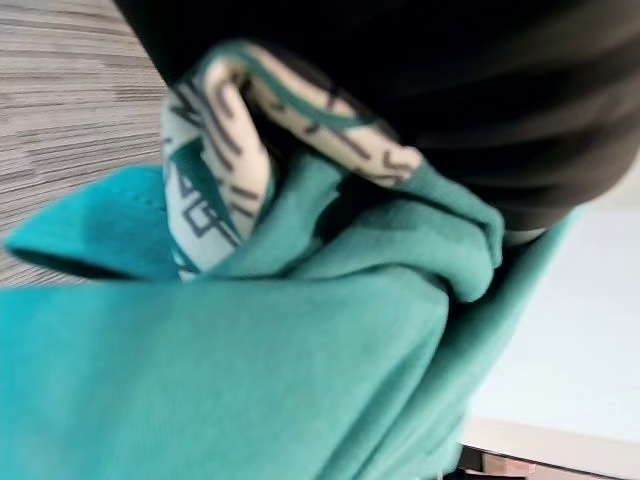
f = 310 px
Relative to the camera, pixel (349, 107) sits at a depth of 6 cm.
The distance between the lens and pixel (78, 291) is 6 cm.
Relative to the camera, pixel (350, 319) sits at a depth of 7 cm.
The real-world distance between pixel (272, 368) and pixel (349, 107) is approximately 6 cm.
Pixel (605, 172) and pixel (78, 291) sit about 11 cm from each other.
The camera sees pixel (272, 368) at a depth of 7 cm.
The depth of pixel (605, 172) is 7 cm.
